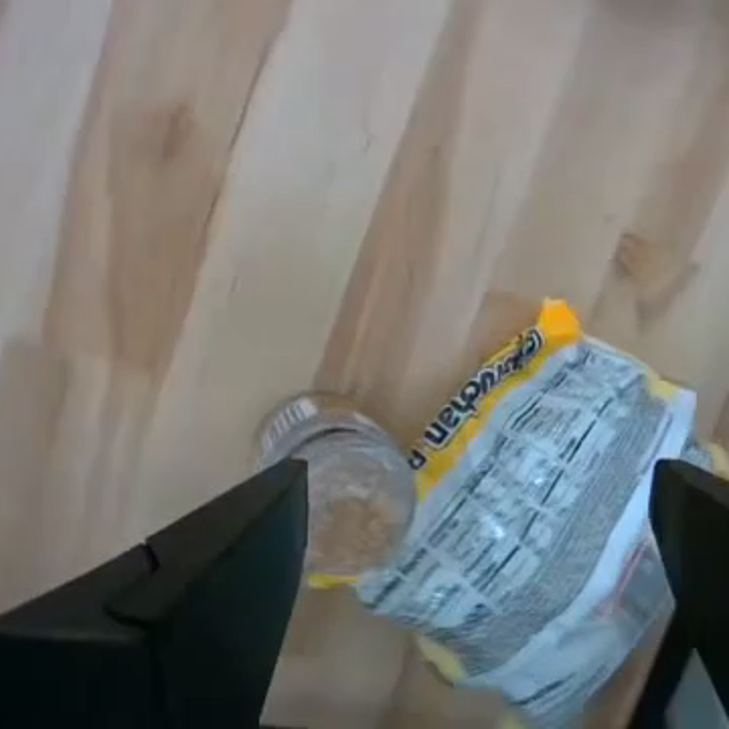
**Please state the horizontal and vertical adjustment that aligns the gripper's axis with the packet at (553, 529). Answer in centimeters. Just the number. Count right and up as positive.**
3, -6

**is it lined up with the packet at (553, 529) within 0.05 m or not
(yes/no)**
No.

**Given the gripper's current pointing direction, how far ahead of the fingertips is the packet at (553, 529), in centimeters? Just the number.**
8

